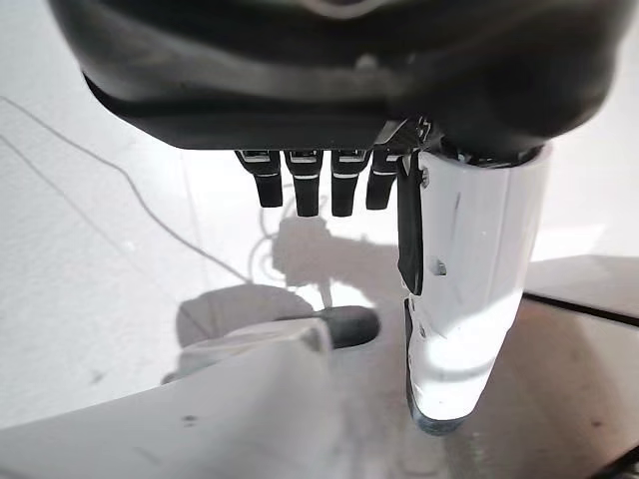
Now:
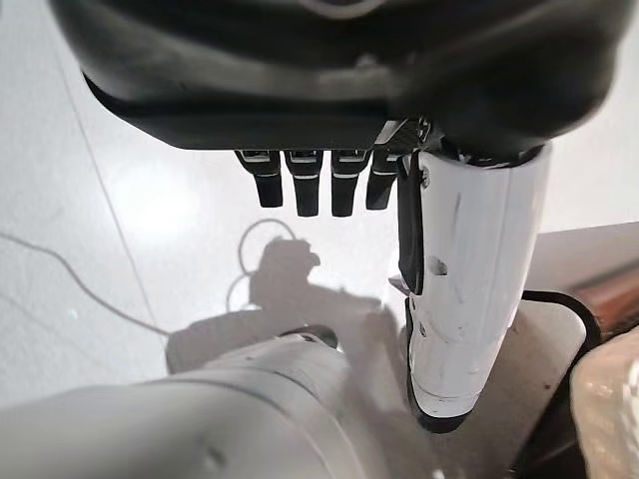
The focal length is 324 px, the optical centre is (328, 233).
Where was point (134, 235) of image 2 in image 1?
[203, 173]
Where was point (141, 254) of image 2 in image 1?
[207, 194]
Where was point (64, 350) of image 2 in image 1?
[125, 272]
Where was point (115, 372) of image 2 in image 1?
[168, 302]
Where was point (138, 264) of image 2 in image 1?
[203, 204]
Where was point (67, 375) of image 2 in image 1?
[125, 296]
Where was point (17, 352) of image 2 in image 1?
[84, 265]
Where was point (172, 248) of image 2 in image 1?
[237, 194]
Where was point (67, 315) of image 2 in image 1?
[132, 240]
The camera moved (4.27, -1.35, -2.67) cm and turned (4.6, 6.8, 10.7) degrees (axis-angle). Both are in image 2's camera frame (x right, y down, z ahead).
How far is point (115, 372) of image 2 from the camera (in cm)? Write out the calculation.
Same point in image 1: (168, 302)
Lens distortion: small
Without the rotation = (168, 302) rotated by (-4.6, -6.8, -10.7) degrees = (132, 371)
Disparity in x = 132 − 115 = 17 px
Pixels from centre = 132 − 328 = -196 px
Depth = (focal length × move right − pixels from centre × move ahead) ÷ disparity = (324 × 4.27 − (-196) × (-2.67)) ÷ 17 = (1383.48 − 523.32) ÷ 17 = 860.16 ÷ 17 = 50.6 cm
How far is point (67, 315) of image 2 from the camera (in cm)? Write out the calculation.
Same point in image 1: (132, 240)
Lens distortion: small
Without the rotation = (132, 240) rotated by (-4.6, -6.8, -10.7) degrees = (81, 311)
Disparity in x = 81 − 67 = 14 px
Pixels from centre = 81 − 328 = -247 px
Depth = (focal length × move right − pixels from centre × move ahead) ÷ disparity = (324 × 4.27 − (-247) × (-2.67)) ÷ 14 = (1383.48 − 659.49) ÷ 14 = 723.99 ÷ 14 = 51.7 cm
